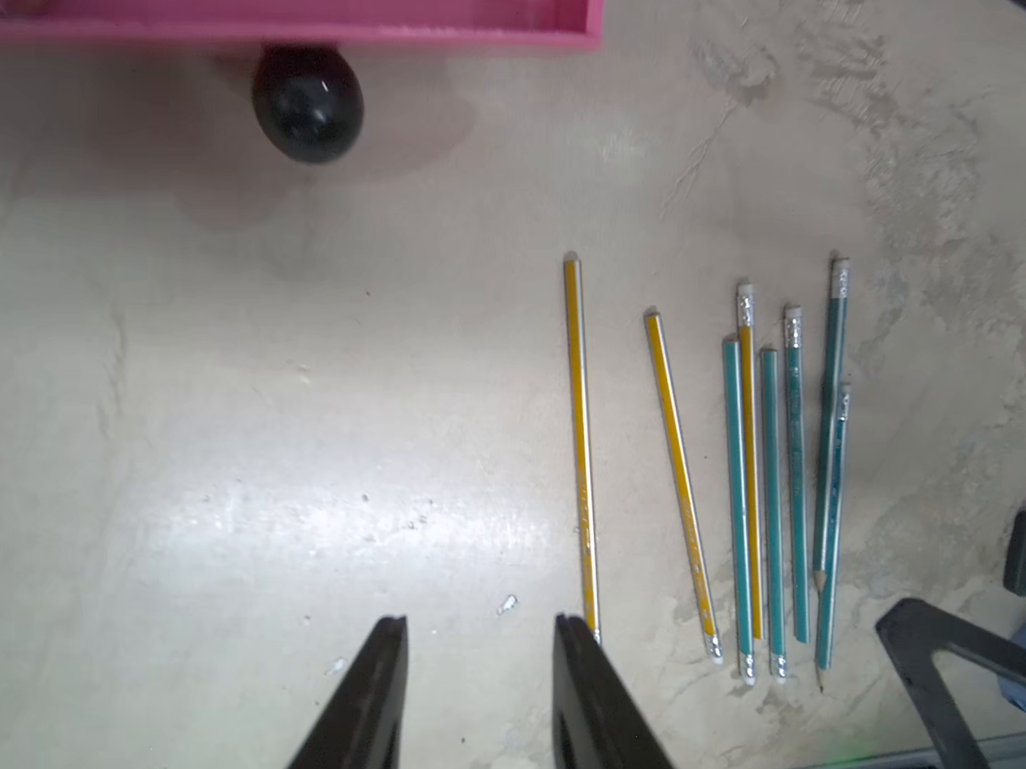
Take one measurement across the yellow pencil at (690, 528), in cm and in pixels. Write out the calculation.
True size ≈ 18.6 cm
Opposite edges: (650, 309), (715, 662)
Apparent size = sqrt((715 - 650)^2 + (662 - 309)^2) = 359 px
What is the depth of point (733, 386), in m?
0.235
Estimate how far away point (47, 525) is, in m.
0.166
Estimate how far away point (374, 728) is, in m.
0.071
